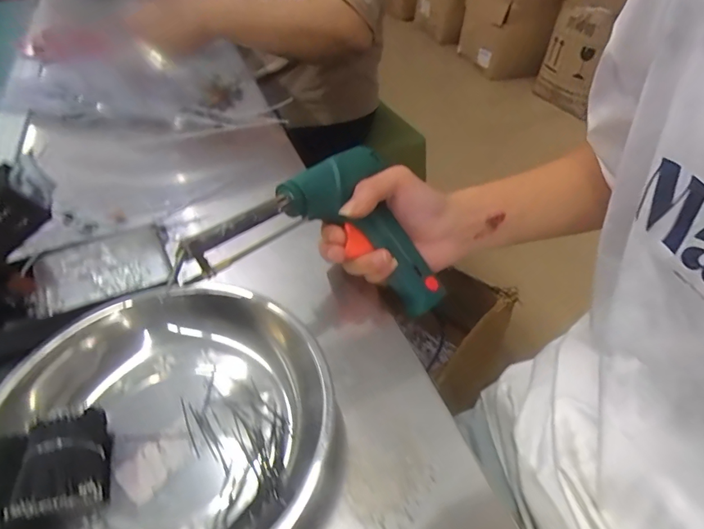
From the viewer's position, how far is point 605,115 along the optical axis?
1.083 feet

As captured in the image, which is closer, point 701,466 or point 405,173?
point 701,466

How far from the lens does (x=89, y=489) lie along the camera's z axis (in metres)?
0.231

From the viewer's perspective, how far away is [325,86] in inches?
34.36

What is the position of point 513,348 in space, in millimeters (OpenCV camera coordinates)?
(375, 194, 1018)

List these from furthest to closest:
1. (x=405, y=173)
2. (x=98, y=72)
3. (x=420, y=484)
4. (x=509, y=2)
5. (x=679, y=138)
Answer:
(x=509, y=2)
(x=98, y=72)
(x=420, y=484)
(x=405, y=173)
(x=679, y=138)

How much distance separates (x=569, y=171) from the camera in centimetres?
38.7

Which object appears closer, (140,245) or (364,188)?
(364,188)

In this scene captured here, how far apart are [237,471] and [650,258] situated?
0.274 m

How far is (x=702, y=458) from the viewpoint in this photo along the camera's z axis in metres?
0.255

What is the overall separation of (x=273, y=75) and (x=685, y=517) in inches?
34.69

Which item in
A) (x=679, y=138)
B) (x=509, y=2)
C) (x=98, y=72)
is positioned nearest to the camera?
(x=679, y=138)

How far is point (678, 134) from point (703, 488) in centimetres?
20.5

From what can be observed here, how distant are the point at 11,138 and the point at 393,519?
2.255 feet

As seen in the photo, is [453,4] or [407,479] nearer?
[407,479]

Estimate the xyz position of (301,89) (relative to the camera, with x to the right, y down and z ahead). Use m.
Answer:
(-0.101, -0.352, 0.884)

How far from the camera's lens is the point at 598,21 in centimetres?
180.2

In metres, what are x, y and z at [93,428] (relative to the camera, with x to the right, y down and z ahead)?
(-0.148, 0.094, 0.251)

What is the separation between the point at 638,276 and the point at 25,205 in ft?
1.257

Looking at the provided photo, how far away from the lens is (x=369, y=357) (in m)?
0.512

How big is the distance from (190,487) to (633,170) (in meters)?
0.340

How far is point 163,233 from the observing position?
39.5cm

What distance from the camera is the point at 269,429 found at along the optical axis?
28.0cm
